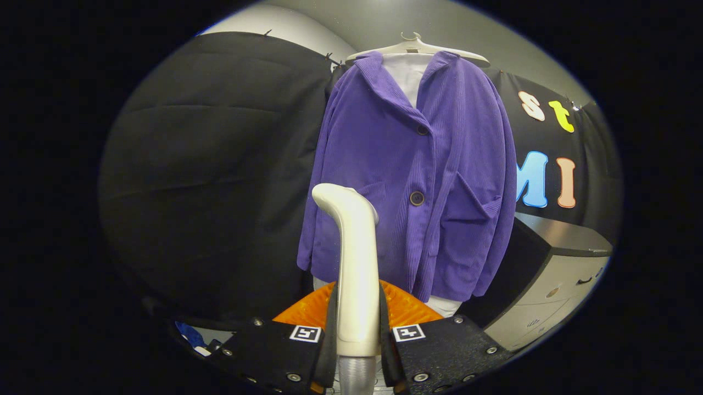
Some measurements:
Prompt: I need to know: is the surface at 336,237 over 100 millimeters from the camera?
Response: yes

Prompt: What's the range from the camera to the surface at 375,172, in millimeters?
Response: 294

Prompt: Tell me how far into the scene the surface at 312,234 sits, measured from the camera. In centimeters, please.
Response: 35.2

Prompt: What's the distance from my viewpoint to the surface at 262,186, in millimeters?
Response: 761

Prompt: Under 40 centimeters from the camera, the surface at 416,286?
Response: yes

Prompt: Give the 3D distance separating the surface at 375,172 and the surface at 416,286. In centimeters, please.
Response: 22.1

